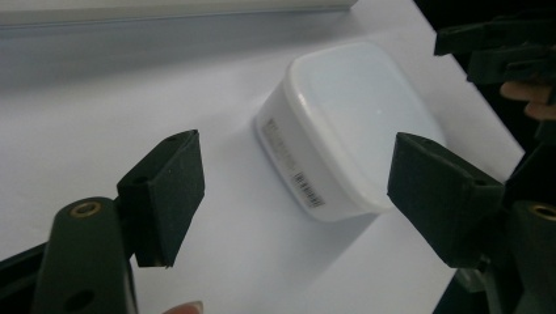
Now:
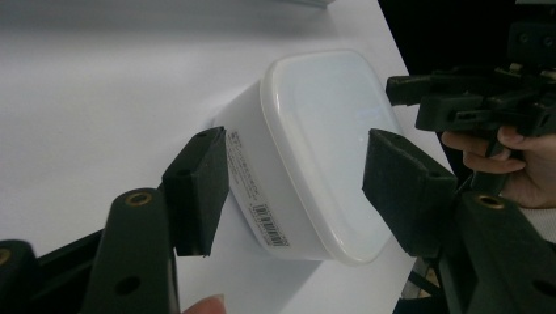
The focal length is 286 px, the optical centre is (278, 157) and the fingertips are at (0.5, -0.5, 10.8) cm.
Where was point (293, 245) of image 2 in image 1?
[330, 205]
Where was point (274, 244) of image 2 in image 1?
[314, 205]
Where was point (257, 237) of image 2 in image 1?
[298, 200]
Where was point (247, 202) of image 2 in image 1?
[286, 172]
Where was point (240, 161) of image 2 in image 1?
[278, 141]
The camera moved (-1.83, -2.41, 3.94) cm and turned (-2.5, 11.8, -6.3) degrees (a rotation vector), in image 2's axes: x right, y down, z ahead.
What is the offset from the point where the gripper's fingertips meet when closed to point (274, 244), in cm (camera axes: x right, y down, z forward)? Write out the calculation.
Same point in image 1: (314, 205)
Lens distortion: small
Without the rotation = (314, 205) rotated by (2.5, -11.8, 6.3) degrees = (250, 193)
Shift in y = 193 − 244 = -51 px
Pixels from centre = 193 − 157 = 36 px
Depth = (focal length × move down − pixels from centre × move ahead) / shift = (286 × (-2.41) − 36 × 3.94) / (-51) = (-689.26 − 141.84) / (-51) = -831.1 / (-51) = 16.3 cm
Right of the camera = (x − centre x) × depth / focal length = (274 − 278) × 16.3 / 286 = -0.2 cm
Down from the camera = (y − centre y) × depth / focal length = (244 − 157) × 16.3 / 286 = 5.0 cm
From the fingertips = (right, down, depth) − fingertips = (-0.2, 5.0, 16.3) − (0.5, -0.5, 10.8) = (-0.7, 5.5, 5.5) cm
Between the fingers? no
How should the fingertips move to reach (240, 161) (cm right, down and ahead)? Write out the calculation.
Same point in image 1: (278, 141)
Lens distortion: small
Without the rotation = (278, 141) rotated by (2.5, -11.8, 6.3) degrees = (221, 125)
Shift in y = 125 − 161 = -36 px
Pixels from centre = 125 − 157 = -32 px
Depth = (focal length × move down − pixels from centre × move ahead) / shift = (286 × (-2.41) − (-32) × 3.94) / (-36) = (-689.26 − (-126.08)) / (-36) = -563.18 / (-36) = 15.6 cm
Right of the camera = (x − centre x) × depth / focal length = (240 − 278) × 15.6 / 286 = -2.1 cm
Down from the camera = (y − centre y) × depth / focal length = (161 − 157) × 15.6 / 286 = 0.2 cm
From the fingertips = (right, down, depth) − fingertips = (-2.1, 0.2, 15.6) − (0.5, -0.5, 10.8) = (-2.6, 0.7, 4.8) cm
Between the fingers? no
